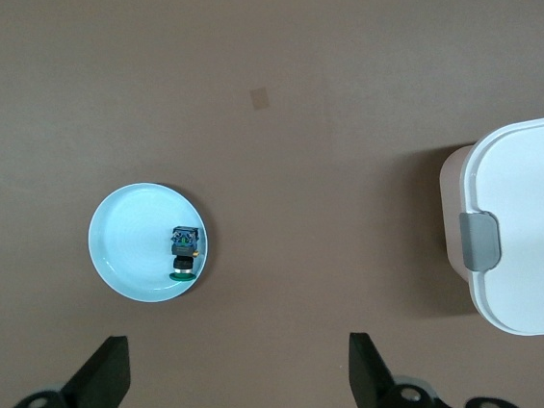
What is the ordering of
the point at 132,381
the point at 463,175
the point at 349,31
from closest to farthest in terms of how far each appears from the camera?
the point at 463,175 → the point at 349,31 → the point at 132,381

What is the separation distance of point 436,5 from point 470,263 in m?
0.359

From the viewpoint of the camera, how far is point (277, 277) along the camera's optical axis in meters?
0.575

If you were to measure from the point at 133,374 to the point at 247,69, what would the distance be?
0.517 meters

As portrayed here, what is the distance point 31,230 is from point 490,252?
64.4 centimetres

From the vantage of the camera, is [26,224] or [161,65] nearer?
[161,65]

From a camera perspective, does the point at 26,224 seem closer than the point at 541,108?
No

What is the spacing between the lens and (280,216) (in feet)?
1.849

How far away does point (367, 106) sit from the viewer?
21.19 inches

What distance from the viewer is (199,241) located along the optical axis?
0.562 meters

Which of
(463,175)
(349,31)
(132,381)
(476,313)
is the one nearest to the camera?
(463,175)

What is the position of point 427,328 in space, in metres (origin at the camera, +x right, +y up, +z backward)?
(0.238, -0.191, -0.574)

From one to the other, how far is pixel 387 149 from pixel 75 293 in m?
0.537

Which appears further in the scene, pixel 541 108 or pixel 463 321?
pixel 463 321

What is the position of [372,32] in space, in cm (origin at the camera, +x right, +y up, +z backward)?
(14.1, 24.3, -52.5)

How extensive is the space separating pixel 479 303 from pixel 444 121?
0.259 metres

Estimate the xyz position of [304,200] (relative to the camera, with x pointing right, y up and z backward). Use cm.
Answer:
(4.9, 0.5, -55.9)

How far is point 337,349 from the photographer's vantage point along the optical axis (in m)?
0.585

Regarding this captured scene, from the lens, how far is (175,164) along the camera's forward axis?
22.09 inches

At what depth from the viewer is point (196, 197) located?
0.566 meters

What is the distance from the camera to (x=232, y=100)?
0.546m

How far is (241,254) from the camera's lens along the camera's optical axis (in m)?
0.574

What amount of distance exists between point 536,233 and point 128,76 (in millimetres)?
562
